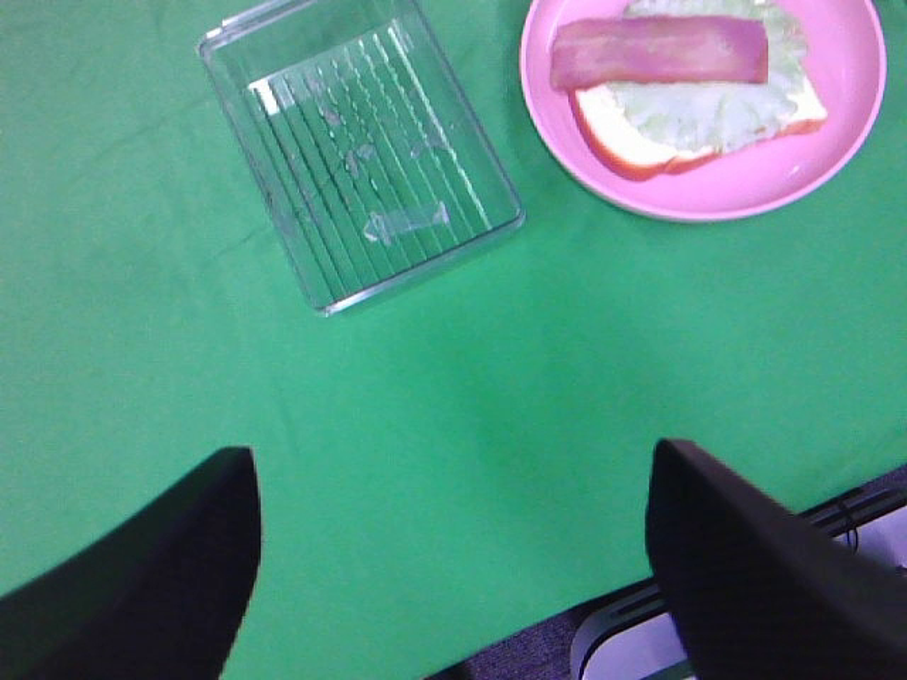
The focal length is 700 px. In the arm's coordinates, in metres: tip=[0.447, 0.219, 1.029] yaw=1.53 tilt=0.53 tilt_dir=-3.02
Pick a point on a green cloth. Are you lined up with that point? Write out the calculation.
Green cloth: at (451, 432)
Going straight down, the gripper lands at: (482, 440)
Gap right in the image ≈ -0.018 m
Gap up in the image ≈ 0.004 m
Image right, in the arm's axes = (cos(yaw), sin(yaw)) = (cos(1.53), sin(1.53)) = (0.041, 0.999)
Image up, in the arm's axes = (-sin(yaw), cos(yaw)) = (-0.999, 0.041)
Move = gap right × image right + gap up × image up = -0.018 × (0.041, 0.999) + 0.004 × (-0.999, 0.041) = (-0.005, -0.018) m
Target = tip + move = (0.447, 0.219) + (-0.005, -0.018) = (0.442, 0.201) m
Length of the move = √((-0.005)² + (-0.018)²) = 0.019 m
Lined up (within 0.02 m)? 0.019 < 0.02, so yes
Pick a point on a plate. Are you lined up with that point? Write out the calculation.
Plate: at (754, 180)
Going straight down, the gripper lands at: (482, 440)
Gap right in the image ≈ 0.163 m
Gap up in the image ≈ 0.159 m
Image right, in the arm's axes = (cos(yaw), sin(yaw)) = (cos(1.53), sin(1.53)) = (0.041, 0.999)
Image up, in the arm's axes = (-sin(yaw), cos(yaw)) = (-0.999, 0.041)
Move = gap right × image right + gap up × image up = 0.163 × (0.041, 0.999) + 0.159 × (-0.999, 0.041) = (-0.152, 0.169) m
Target = tip + move = (0.447, 0.219) + (-0.152, 0.169) = (0.295, 0.388) m
Length of the move = √((-0.152)² + 0.169²) = 0.227 m
Lined up (within 0.02 m)? 0.227 ≥ 0.02, so no
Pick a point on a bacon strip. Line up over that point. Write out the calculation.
Bacon strip: at (644, 48)
Going straight down, the gripper lands at: (482, 440)
Gap right in the image ≈ 0.095 m
Gap up in the image ≈ 0.233 m
Image right, in the arm's axes = (cos(yaw), sin(yaw)) = (cos(1.53), sin(1.53)) = (0.041, 0.999)
Image up, in the arm's axes = (-sin(yaw), cos(yaw)) = (-0.999, 0.041)
Move = gap right × image right + gap up × image up = 0.095 × (0.041, 0.999) + 0.233 × (-0.999, 0.041) = (-0.229, 0.104) m
Target = tip + move = (0.447, 0.219) + (-0.229, 0.104) = (0.218, 0.323) m
Length of the move = √((-0.229)² + 0.104²) = 0.252 m
Lined up to begin with (within 0.02 m)? 0.252 ≥ 0.02, so no
